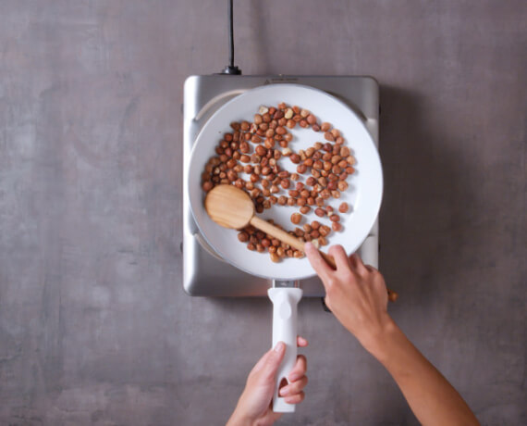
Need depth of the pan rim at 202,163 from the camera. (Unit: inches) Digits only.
27.9

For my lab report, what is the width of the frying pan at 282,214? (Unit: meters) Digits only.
0.247

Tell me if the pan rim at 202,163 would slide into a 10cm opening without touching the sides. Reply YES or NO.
NO

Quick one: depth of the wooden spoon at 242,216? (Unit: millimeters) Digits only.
698

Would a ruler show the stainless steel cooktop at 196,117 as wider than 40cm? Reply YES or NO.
NO

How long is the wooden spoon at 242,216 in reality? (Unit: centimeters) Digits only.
27.7

